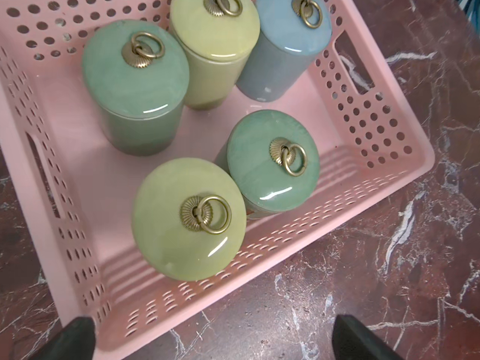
Which direction and how far sideways to align the fingertips with the pale yellow canister near x=188, y=218 (millimeters)? left: 16
How far forward of the tool tip is the pale yellow canister near x=188, y=218, along the tool axis (millimeters)? Number only. 75
